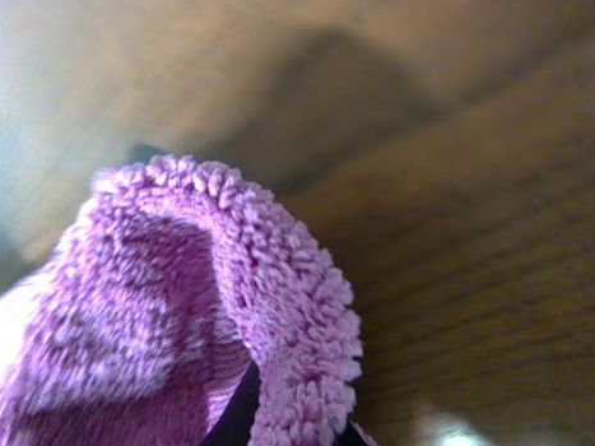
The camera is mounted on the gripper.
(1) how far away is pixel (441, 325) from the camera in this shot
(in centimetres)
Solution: 9.0 centimetres
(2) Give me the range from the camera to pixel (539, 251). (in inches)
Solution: 3.1 inches
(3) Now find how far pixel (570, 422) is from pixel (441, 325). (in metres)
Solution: 0.027 metres
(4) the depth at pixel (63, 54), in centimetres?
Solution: 17.6 centimetres
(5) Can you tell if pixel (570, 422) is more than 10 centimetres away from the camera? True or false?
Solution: false
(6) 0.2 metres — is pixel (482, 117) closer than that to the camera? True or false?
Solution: true
